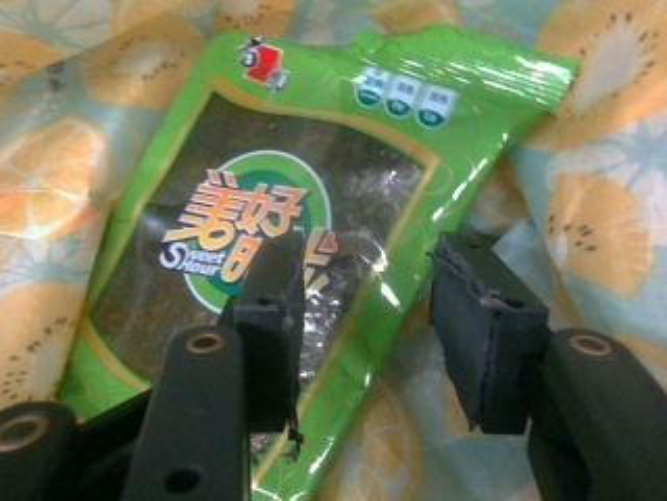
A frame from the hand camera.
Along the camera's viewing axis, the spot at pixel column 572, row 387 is 2 in out.
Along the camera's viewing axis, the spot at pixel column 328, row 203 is 5 in out.
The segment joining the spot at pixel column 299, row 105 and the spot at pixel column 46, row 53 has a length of 3 in.
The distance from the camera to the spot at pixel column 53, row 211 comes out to 5 in.
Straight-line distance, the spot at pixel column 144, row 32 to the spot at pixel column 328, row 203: 3 in.
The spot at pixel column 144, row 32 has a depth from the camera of 6 in.
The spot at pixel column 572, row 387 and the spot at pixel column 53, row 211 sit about 6 in from each other.
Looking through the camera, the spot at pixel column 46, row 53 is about 5 in away.
